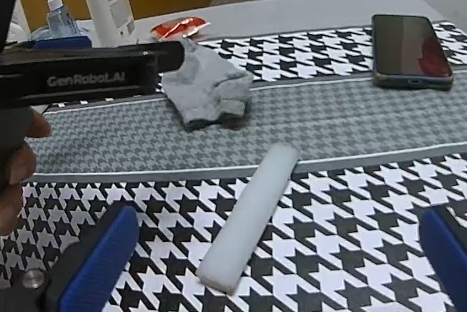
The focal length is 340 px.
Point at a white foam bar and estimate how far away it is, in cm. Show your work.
Position in the image: (253, 219)
Endpoints: (233, 208), (266, 225)
Size in pixels = sqrt((266 - 233)^2 + (225 - 208)^2) = 37 px
Real size: about 2.2 cm
Distance from the camera = focal length * real size / size in pixels = 340 * 2.2 / 37 = 20.2 cm
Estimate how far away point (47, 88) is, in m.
0.116
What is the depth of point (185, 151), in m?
0.257
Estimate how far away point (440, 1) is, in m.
1.280
